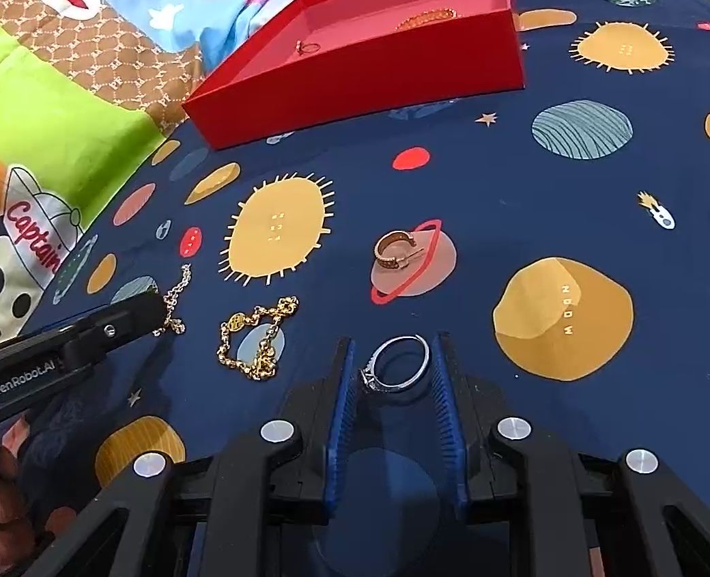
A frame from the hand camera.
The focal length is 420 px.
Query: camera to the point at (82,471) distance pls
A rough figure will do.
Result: 7 in
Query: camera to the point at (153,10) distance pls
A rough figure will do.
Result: 19 in
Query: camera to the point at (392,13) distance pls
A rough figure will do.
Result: 14 in
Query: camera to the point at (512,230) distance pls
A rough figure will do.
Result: 6 in
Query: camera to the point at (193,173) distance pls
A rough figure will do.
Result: 12 in
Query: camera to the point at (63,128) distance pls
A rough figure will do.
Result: 13 in
